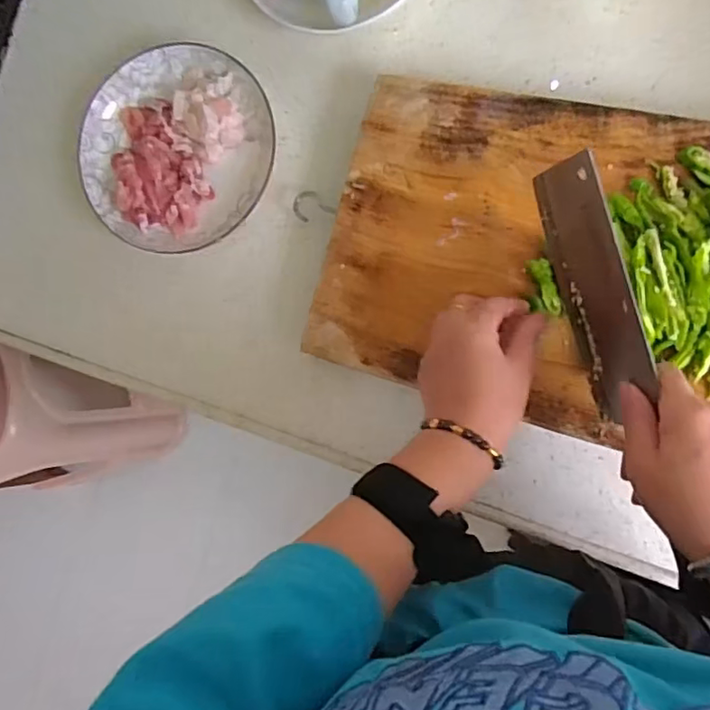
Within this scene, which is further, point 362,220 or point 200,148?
point 200,148

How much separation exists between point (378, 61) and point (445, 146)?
0.392 ft

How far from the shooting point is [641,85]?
458mm

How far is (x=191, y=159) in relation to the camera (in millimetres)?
515

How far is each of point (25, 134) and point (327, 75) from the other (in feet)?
0.968

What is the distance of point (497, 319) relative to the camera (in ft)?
1.265

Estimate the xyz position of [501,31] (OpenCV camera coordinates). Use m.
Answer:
(0.124, -0.273, 0.479)

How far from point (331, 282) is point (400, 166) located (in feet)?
0.349

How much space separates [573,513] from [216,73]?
479 millimetres

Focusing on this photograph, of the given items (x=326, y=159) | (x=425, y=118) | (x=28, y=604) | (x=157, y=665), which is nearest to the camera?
(x=157, y=665)

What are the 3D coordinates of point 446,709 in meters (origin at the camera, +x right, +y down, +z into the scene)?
(0.032, 0.124, 0.201)

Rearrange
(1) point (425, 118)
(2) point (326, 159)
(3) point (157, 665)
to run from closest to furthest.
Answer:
1. (3) point (157, 665)
2. (1) point (425, 118)
3. (2) point (326, 159)

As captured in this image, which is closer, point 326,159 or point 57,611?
point 326,159

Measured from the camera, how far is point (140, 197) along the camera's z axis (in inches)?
20.17

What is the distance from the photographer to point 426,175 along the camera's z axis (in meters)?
0.451

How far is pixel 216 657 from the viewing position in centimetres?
24.1

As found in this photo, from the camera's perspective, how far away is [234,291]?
1.758 feet

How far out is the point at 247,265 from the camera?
1.735 ft

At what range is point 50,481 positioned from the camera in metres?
1.270

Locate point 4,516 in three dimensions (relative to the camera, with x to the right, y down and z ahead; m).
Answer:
(-0.980, 0.453, 1.687)

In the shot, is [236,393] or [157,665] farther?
[236,393]

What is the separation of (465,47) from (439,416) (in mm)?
329

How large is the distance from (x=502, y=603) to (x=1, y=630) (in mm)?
1929
